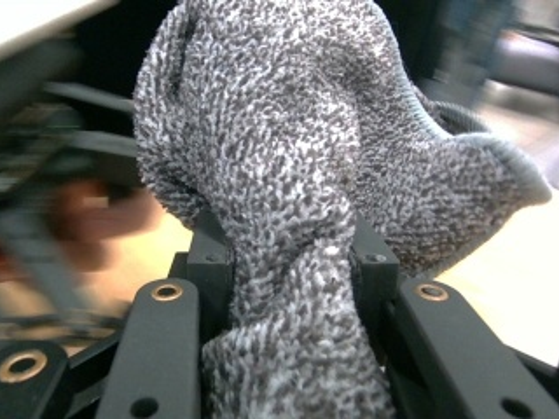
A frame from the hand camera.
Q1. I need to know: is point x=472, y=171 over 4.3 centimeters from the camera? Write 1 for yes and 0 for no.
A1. 1

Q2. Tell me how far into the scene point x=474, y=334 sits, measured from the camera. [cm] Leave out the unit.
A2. 6.4

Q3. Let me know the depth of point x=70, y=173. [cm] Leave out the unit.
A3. 13.9

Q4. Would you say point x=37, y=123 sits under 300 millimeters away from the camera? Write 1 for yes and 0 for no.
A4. 1

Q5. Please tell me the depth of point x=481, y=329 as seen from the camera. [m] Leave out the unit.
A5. 0.065

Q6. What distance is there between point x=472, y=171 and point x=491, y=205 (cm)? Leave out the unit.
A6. 1.0

